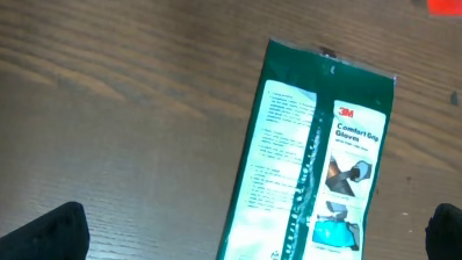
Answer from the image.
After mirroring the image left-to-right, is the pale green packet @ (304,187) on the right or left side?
Left.

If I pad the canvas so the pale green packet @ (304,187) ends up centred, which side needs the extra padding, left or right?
Right.

